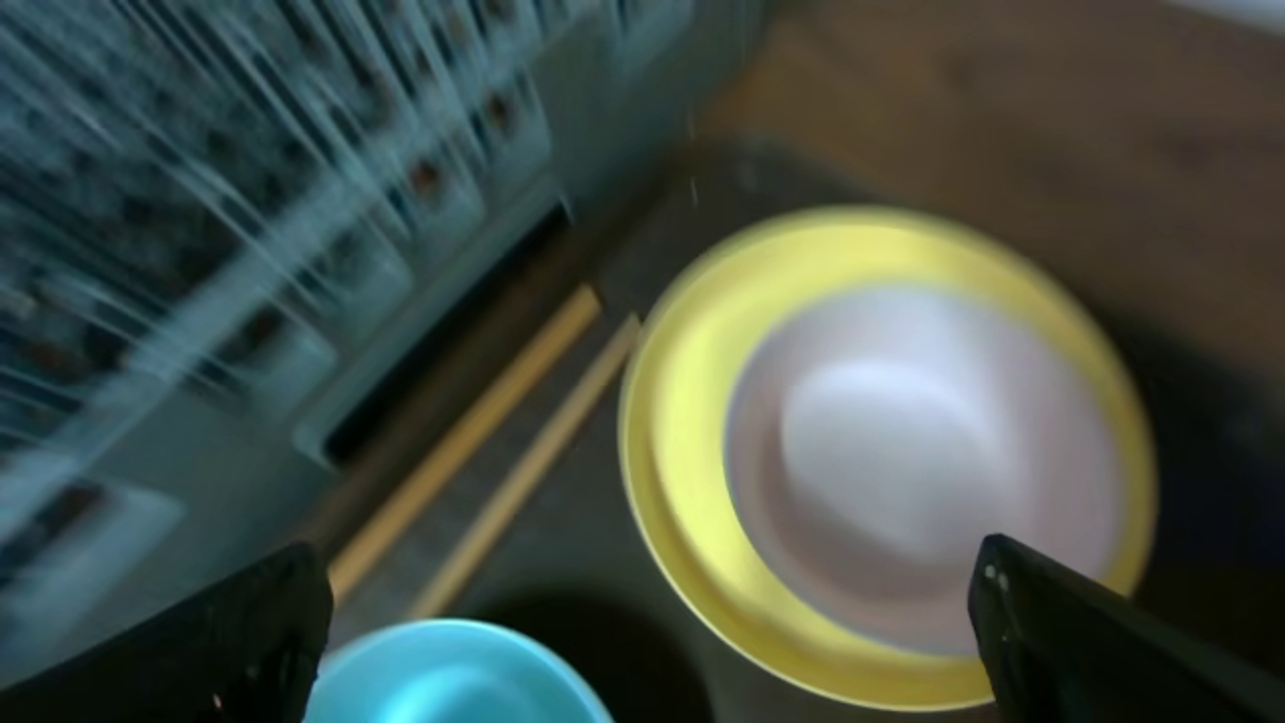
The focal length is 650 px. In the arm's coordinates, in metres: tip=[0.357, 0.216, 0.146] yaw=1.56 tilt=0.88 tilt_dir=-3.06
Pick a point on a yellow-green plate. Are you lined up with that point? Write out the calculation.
Yellow-green plate: pixel (814, 254)
Spot straight below the gripper: (681, 642)
Offset right in the image ≈ 0.060 m
Offset up in the image ≈ 0.153 m
Image right, in the arm's axes = (cos(yaw), sin(yaw)) = (cos(1.56), sin(1.56)) = (0.011, 1.000)
Image up, in the arm's axes = (-sin(yaw), cos(yaw)) = (-1.000, 0.011)
Move = offset right × image right + offset up × image up = 0.060 × (0.011, 1.000) + 0.153 × (-1.000, 0.011) = (-0.152, 0.062) m
New position = tip + move = (0.357, 0.216) + (-0.152, 0.062) = (0.205, 0.278) m
Length of the move = √((-0.152)² + 0.062²) = 0.164 m
Lined up (within 0.02 m)? 0.164 ≥ 0.02, so no
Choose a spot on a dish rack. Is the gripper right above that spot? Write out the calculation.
Dish rack: pixel (189, 334)
Spot straight below the gripper: (681, 642)
Offset right in the image ≈ -0.140 m
Offset up in the image ≈ 0.078 m
Image right, in the arm's axes = (cos(yaw), sin(yaw)) = (cos(1.56), sin(1.56)) = (0.011, 1.000)
Image up, in the arm's axes = (-sin(yaw), cos(yaw)) = (-1.000, 0.011)
Move = offset right × image right + offset up × image up = -0.140 × (0.011, 1.000) + 0.078 × (-1.000, 0.011) = (-0.080, -0.139) m
New position = tip + move = (0.357, 0.216) + (-0.080, -0.139) = (0.277, 0.077) m
Length of the move = √((-0.080)² + (-0.139)²) = 0.160 m
Lined up (within 0.02 m)? 0.160 ≥ 0.02, so no
